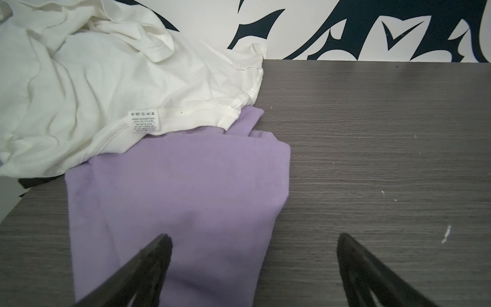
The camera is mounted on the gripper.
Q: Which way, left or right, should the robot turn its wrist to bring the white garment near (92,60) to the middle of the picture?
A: left
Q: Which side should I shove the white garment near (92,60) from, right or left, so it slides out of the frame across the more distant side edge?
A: left
